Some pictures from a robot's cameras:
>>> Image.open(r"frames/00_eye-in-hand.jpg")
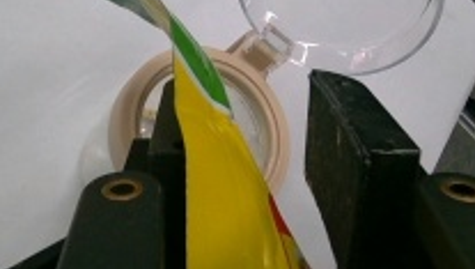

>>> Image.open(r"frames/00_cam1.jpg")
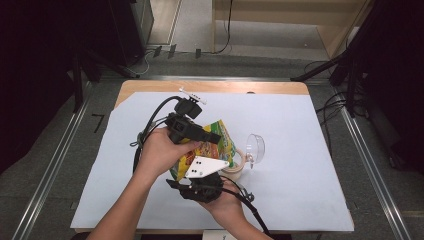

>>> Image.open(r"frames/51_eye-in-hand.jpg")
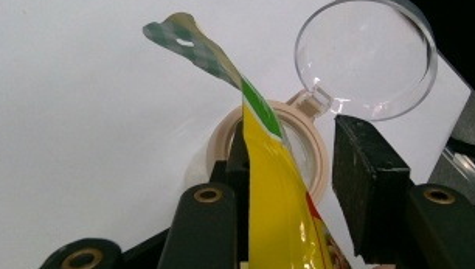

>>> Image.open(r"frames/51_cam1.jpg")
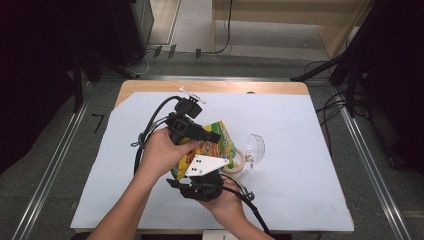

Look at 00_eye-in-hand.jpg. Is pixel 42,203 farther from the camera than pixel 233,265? yep
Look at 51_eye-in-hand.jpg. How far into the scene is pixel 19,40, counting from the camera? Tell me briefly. Maybe 27.8 centimeters.
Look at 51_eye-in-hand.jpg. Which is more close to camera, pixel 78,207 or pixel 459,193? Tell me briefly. It looks like pixel 459,193 is nearer.
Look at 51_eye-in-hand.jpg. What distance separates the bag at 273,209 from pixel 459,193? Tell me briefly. Close to 4.2 centimeters.
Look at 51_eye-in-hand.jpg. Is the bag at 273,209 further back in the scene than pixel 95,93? nope
